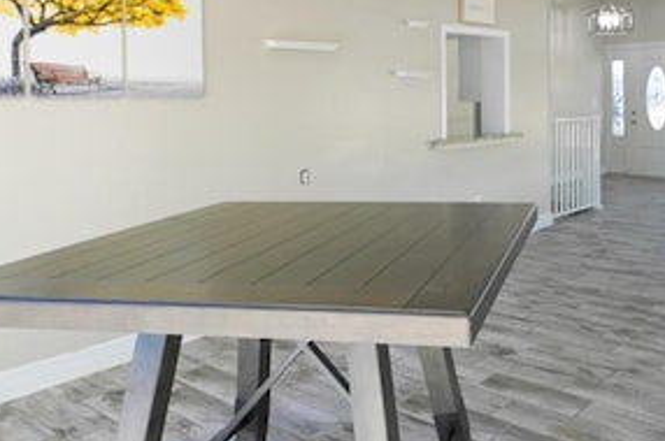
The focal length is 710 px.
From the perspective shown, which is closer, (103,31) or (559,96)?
(103,31)

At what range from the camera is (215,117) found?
4158mm

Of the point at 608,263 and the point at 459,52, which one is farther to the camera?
the point at 459,52

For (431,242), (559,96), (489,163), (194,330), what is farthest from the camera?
(559,96)

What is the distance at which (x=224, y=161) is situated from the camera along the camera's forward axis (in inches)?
167

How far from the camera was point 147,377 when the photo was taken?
1.97 m

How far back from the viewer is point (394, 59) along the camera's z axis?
5.20m

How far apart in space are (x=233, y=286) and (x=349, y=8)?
3512 mm

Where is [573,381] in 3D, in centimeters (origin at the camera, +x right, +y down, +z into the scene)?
(110, 73, 317)

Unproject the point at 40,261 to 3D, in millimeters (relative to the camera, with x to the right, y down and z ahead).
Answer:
(-753, 95, 2139)

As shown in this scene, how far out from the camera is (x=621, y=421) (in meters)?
2.76

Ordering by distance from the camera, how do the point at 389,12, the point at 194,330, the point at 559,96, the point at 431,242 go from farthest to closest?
the point at 559,96, the point at 389,12, the point at 431,242, the point at 194,330

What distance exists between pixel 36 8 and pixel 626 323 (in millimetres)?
3389

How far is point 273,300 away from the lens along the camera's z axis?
1556 mm

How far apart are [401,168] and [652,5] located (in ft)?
23.8

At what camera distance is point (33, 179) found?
3585 mm

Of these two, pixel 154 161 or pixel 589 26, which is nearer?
pixel 154 161

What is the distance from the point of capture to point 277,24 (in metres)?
4.39

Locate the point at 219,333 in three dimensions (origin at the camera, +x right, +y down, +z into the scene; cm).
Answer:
(-21, 22, 155)

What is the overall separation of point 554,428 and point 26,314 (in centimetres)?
194

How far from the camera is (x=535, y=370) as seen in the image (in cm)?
335

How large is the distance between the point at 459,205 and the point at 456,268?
1.02 meters

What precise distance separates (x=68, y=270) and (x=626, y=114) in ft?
35.0
